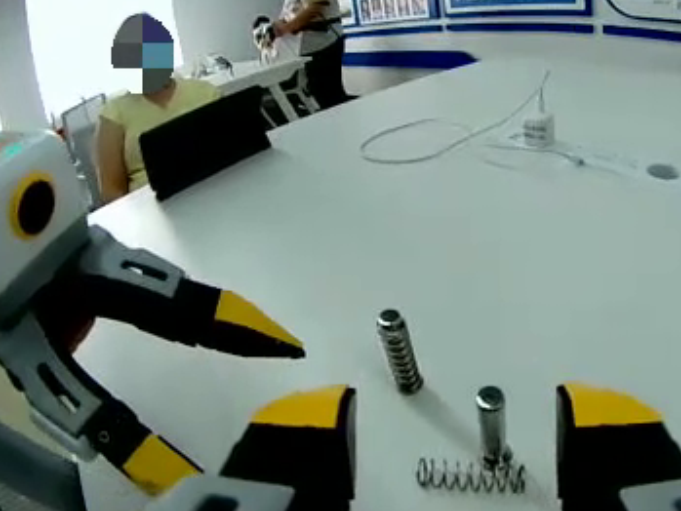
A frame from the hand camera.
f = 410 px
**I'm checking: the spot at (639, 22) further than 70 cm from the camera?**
yes

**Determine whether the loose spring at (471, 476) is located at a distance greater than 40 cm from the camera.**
no

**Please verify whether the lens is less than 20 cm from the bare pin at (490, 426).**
yes

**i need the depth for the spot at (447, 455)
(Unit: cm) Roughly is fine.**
19 cm

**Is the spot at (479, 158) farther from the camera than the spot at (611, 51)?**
no

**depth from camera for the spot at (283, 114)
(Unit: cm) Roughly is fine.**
224 cm

